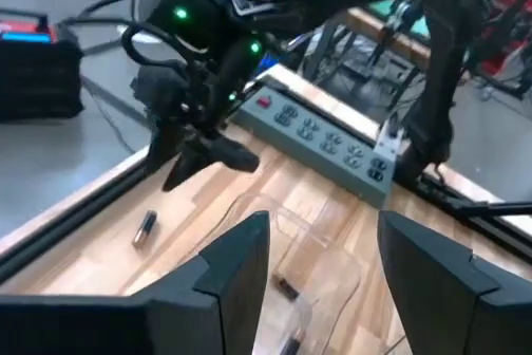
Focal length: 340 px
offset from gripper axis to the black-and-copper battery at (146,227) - 203mm to the left; 163mm down.
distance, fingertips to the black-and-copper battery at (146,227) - 384mm.
